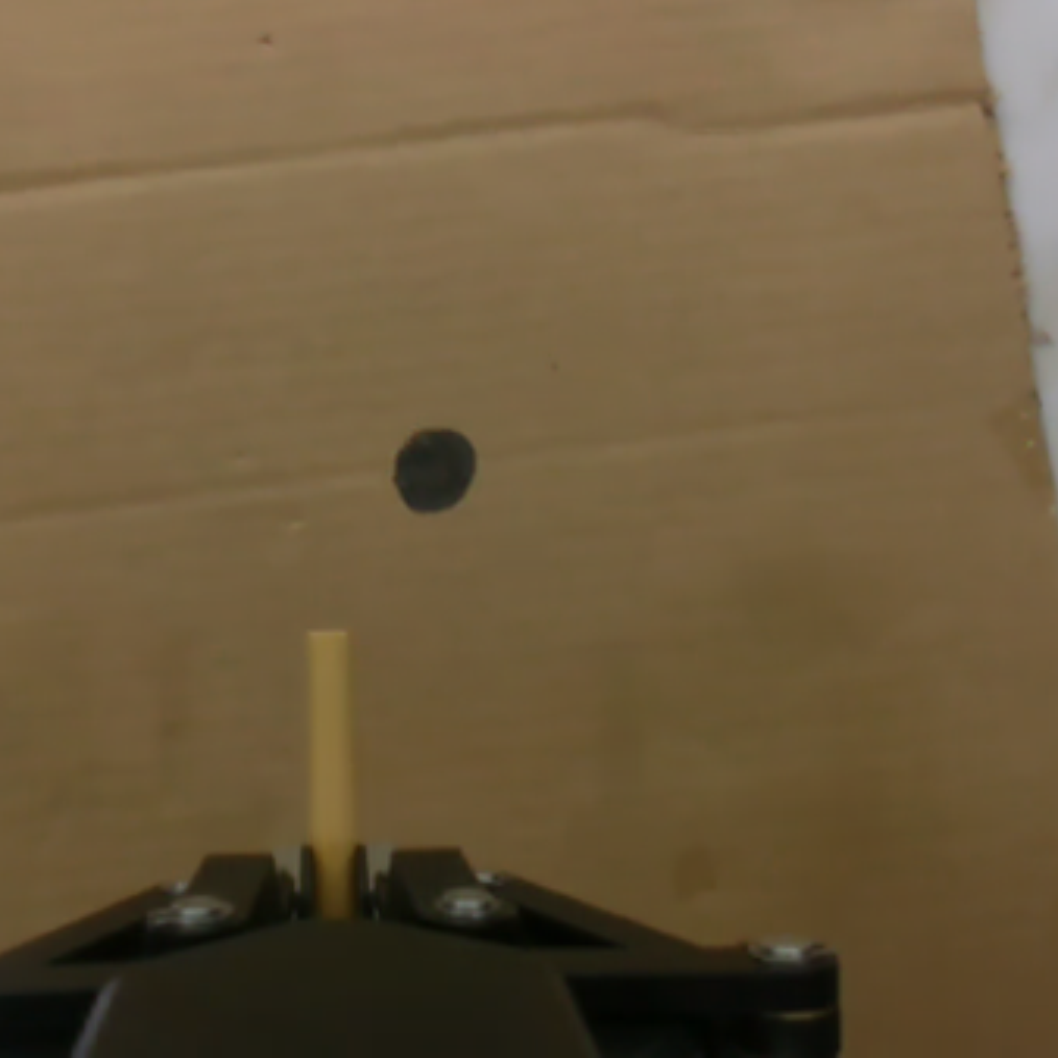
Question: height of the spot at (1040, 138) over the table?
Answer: 0 mm

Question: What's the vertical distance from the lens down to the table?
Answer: 374 mm

